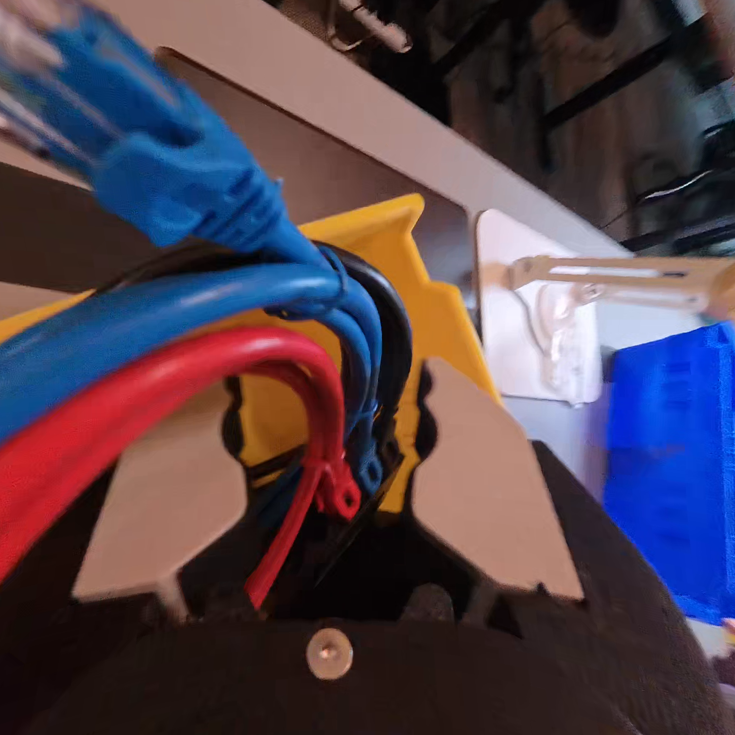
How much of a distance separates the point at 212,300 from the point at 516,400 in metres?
0.35

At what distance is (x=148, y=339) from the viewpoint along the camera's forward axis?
48mm

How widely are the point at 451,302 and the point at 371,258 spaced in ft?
0.12

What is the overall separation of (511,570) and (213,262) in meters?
0.07

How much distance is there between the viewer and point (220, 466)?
0.08 metres

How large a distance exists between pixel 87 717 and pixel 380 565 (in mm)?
151

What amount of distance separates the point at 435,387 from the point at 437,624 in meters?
0.07

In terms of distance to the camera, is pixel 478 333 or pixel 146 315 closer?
pixel 146 315

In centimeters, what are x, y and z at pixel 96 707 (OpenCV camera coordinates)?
(-3.1, 3.9, 4.0)

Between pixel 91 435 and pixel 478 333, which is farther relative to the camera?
pixel 478 333

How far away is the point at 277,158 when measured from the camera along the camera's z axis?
0.23m

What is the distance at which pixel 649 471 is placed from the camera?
0.44m

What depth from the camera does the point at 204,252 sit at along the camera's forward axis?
6.8 cm

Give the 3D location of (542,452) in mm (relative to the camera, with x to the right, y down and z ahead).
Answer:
(38, 19, 90)

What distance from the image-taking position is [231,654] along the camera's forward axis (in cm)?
4.7

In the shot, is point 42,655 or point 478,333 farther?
point 478,333

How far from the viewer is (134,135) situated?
4.1cm

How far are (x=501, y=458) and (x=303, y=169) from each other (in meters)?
0.22

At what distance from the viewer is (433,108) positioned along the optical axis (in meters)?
1.55

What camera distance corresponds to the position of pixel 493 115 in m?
1.94

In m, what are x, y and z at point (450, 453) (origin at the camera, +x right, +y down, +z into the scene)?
(0.018, 0.019, 0.088)
